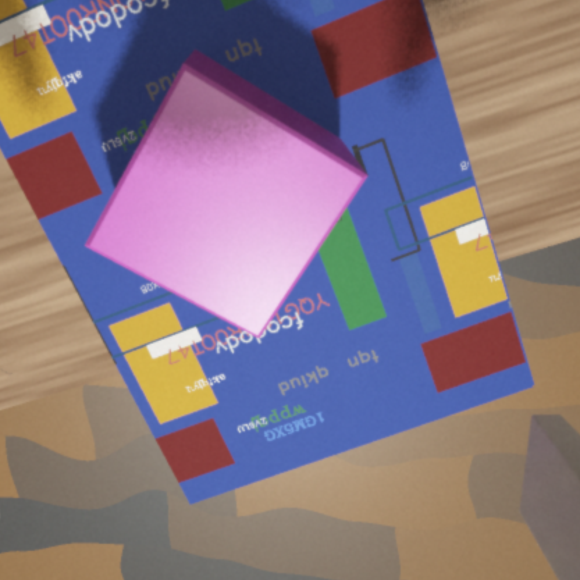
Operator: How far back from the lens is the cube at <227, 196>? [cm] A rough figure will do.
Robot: 20 cm
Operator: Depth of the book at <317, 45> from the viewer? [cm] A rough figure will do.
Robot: 24 cm
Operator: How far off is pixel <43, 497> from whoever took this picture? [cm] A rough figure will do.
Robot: 33 cm
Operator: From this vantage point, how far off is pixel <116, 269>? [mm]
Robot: 266 mm
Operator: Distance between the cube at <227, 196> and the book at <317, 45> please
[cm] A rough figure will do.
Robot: 8 cm
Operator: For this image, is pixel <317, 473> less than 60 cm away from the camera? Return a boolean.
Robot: true
